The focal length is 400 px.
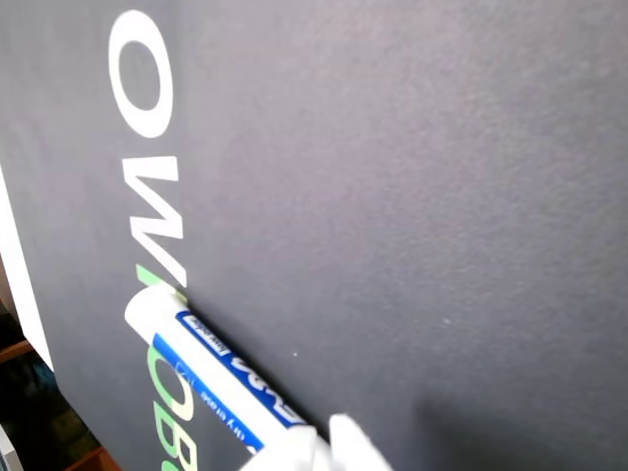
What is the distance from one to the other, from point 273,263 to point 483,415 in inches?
2.50

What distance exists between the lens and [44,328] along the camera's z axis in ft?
1.027

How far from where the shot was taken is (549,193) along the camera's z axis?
0.066m

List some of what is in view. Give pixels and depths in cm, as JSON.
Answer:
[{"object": "marker", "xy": [218, 374], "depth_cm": 12.5}]

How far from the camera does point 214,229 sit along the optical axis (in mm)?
128

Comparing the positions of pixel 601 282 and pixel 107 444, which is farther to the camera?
pixel 107 444

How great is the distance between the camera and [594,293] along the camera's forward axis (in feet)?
0.214

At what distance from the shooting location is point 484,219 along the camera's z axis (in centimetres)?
7.3

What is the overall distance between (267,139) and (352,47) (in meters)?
0.031

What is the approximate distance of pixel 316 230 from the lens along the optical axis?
100 mm

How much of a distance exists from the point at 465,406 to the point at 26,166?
25.9 cm

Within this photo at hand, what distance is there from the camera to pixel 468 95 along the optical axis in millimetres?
70

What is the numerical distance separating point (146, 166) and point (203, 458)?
137 mm

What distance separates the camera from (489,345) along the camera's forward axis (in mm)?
79

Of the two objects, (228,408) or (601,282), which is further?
(228,408)

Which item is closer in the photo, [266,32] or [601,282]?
[601,282]

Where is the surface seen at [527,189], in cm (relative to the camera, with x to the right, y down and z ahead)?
(3.6, -0.8, 6.8)

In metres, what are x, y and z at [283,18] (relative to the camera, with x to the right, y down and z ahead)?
(-0.007, -0.048, 0.089)
